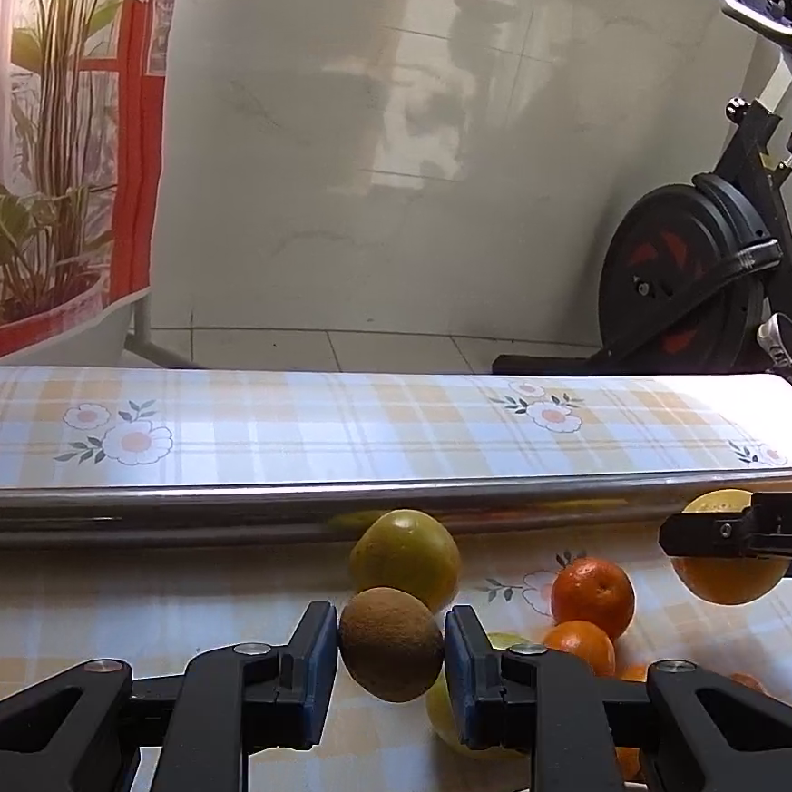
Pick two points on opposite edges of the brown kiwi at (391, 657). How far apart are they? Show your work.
Real size ≈ 2.5 cm
Edge pixels: (391, 588), (391, 701)
Size in pixels = 701 - 588 = 113 px
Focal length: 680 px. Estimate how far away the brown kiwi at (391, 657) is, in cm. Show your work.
Depth = focal length * real size / size in pixels = 680 * 2.5 / 113 = 15.0 cm
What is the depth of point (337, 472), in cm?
36.5
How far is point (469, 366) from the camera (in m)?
1.514
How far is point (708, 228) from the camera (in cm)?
113.0
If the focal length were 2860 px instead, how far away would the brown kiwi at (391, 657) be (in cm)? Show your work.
Depth = focal length * real size / size in pixels = 2860 * 2.5 / 113 = 63.3 cm
